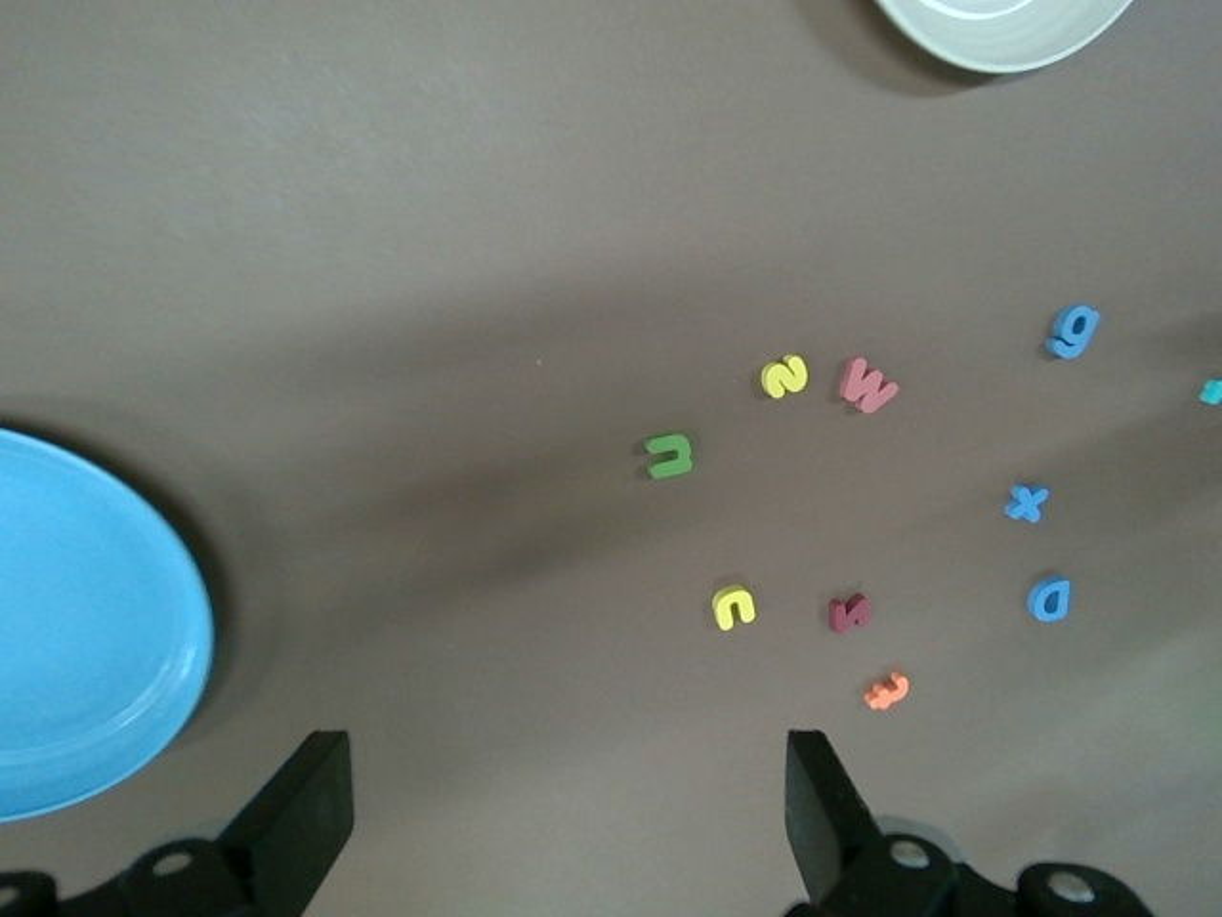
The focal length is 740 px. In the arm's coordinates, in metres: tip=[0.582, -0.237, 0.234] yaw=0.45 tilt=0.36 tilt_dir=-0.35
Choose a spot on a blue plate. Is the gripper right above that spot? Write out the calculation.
Blue plate: pixel (104, 597)
Spot straight below the gripper: (478, 439)
Offset right in the picture ≈ -0.182 m
Offset up in the picture ≈ -0.055 m
Picture right, in the arm's axes = (cos(yaw), sin(yaw)) = (cos(0.45), sin(0.45)) = (0.900, 0.435)
Picture up, in the arm's axes = (-sin(yaw), cos(yaw)) = (-0.435, 0.900)
Move = offset right × picture right + offset up × picture up = -0.182 × (0.900, 0.435) + (-0.055) × (-0.435, 0.900) = (-0.140, -0.129) m
New position = tip + move = (0.582, -0.237) + (-0.140, -0.129) = (0.442, -0.366) m
Length of the move = √((-0.140)² + (-0.129)²) = 0.190 m
Lined up (within 0.02 m)? 0.190 ≥ 0.02, so no
